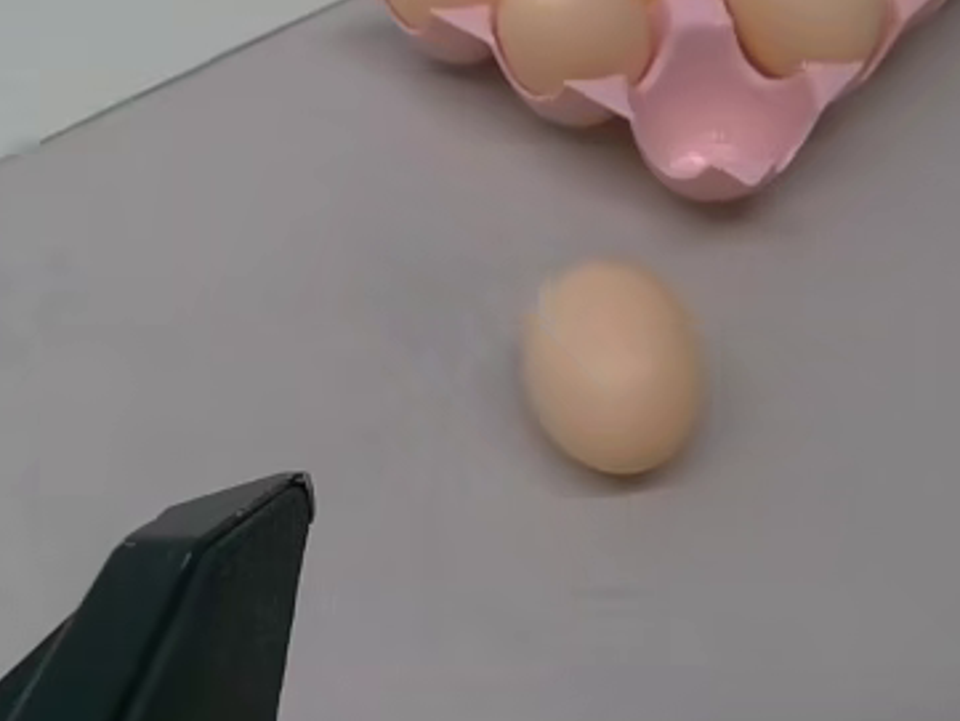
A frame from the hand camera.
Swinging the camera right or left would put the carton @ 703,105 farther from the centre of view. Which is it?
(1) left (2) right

1

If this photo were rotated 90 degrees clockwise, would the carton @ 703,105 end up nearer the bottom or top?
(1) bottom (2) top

1

